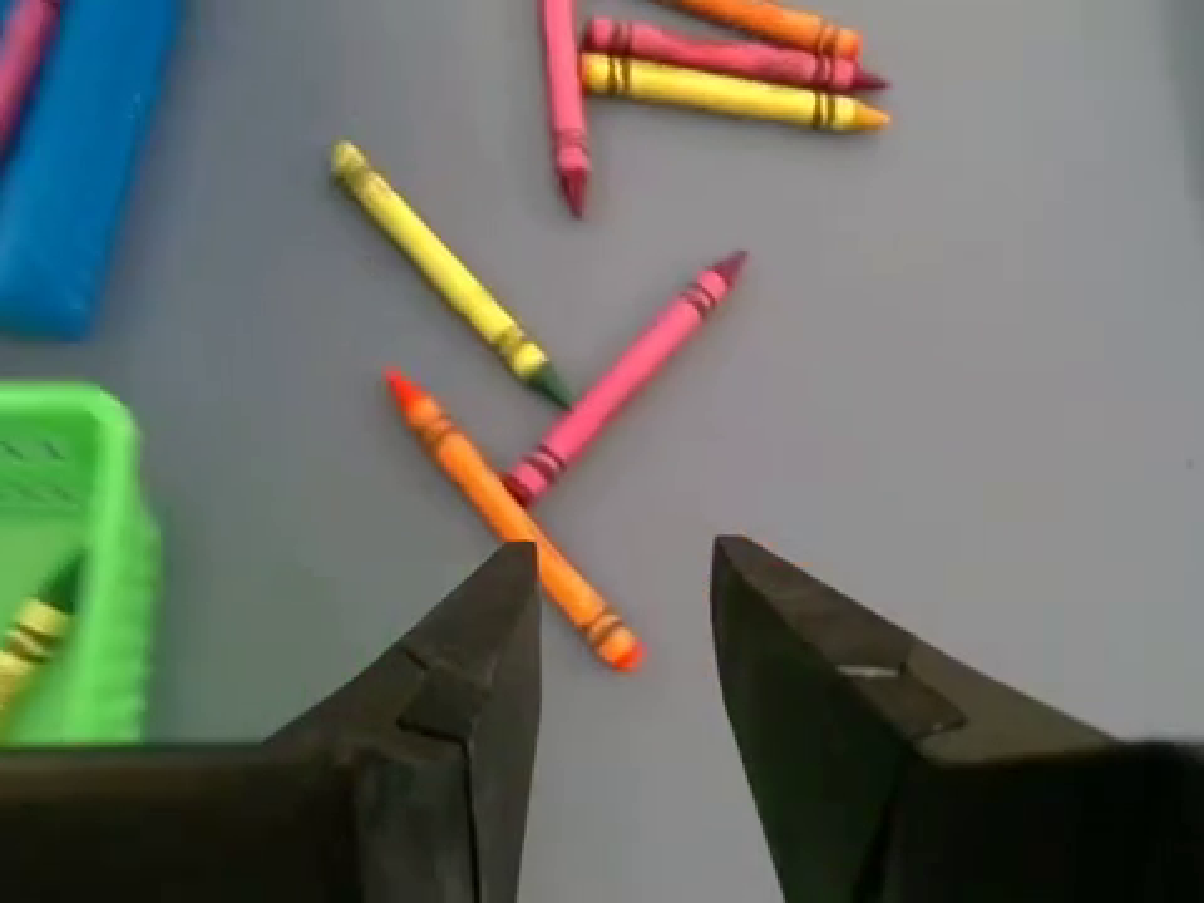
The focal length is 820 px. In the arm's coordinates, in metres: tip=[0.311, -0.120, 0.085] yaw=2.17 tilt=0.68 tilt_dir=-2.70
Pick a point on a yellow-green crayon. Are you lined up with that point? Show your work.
Yellow-green crayon: pixel (11, 658)
Where the gripper would land if lowered vertically: (534, 642)
Gap right in the picture ≈ -0.112 m
Gap up in the picture ≈ -0.006 m
Picture right, in the arm's axes = (cos(yaw), sin(yaw)) = (cos(2.17), sin(2.17)) = (-0.564, 0.826)
Picture up, in the arm's axes = (-sin(yaw), cos(yaw)) = (-0.826, -0.564)
Move = gap right × picture right + gap up × picture up = -0.112 × (-0.564, 0.826) + (-0.006) × (-0.826, -0.564) = (0.068, -0.089) m
New position = tip + move = (0.311, -0.120) + (0.068, -0.089) = (0.379, -0.209) m
Distance to move = √(0.068² + (-0.089)²) = 0.112 m
Lined up (within 0.02 m)? 0.112 ≥ 0.02, so no
